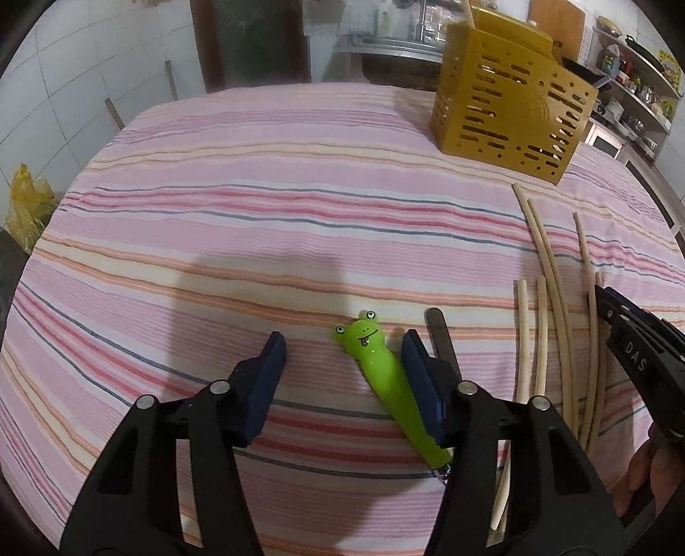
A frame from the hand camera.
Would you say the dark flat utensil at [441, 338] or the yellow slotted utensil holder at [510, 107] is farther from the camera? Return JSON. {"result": "yellow slotted utensil holder"}
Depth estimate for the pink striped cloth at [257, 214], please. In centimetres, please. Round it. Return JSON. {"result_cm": 17}
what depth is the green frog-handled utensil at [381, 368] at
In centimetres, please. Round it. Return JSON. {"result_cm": 11}
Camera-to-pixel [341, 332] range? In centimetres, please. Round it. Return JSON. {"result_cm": 12}
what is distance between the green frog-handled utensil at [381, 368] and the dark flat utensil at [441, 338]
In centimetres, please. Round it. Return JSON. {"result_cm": 4}
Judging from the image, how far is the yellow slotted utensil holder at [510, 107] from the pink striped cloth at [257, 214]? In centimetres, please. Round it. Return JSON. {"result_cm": 23}
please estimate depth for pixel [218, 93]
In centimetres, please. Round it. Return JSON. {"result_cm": 32}
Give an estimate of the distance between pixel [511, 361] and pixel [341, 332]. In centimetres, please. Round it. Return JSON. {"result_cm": 9}
